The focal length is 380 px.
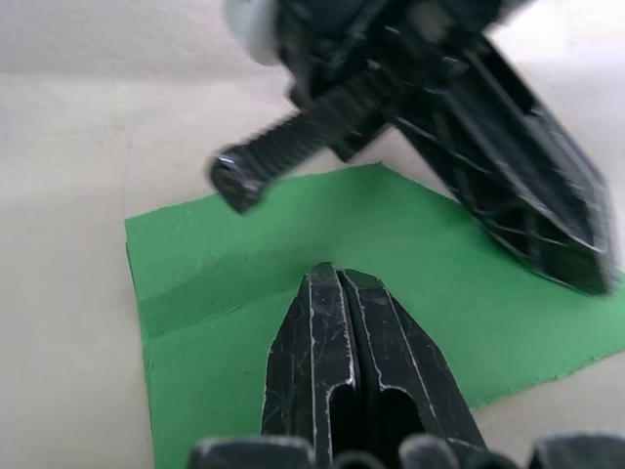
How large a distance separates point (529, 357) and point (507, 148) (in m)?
0.05

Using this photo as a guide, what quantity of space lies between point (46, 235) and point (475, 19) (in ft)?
0.39

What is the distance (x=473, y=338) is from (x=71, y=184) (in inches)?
4.81

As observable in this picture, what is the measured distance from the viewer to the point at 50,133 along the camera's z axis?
126 mm

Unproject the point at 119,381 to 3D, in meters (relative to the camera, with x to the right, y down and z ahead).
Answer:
(-0.044, 0.034, 0.086)

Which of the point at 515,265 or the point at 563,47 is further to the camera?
the point at 563,47

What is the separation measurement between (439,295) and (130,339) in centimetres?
7.9

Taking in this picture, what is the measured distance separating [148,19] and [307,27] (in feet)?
0.37

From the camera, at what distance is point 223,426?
0.281 feet

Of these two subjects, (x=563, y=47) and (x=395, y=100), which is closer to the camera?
(x=395, y=100)

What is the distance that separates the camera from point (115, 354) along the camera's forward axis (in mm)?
89

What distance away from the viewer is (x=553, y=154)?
0.09m

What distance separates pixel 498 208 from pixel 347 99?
47 mm

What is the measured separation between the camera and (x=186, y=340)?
9.8 centimetres

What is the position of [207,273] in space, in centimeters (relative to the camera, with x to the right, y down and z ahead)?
(-2.9, 1.1, 10.7)

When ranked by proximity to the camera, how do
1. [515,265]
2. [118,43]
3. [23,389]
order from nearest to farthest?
[23,389] < [515,265] < [118,43]

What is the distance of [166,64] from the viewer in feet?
0.48

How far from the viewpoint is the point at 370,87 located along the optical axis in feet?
0.31

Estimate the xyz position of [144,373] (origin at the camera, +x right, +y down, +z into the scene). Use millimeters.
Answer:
(-39, 32, 87)

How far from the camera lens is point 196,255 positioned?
10.7cm

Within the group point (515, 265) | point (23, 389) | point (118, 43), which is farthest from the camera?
point (118, 43)

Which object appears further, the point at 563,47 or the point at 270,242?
the point at 563,47

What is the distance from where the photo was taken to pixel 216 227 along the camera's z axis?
11.0 centimetres
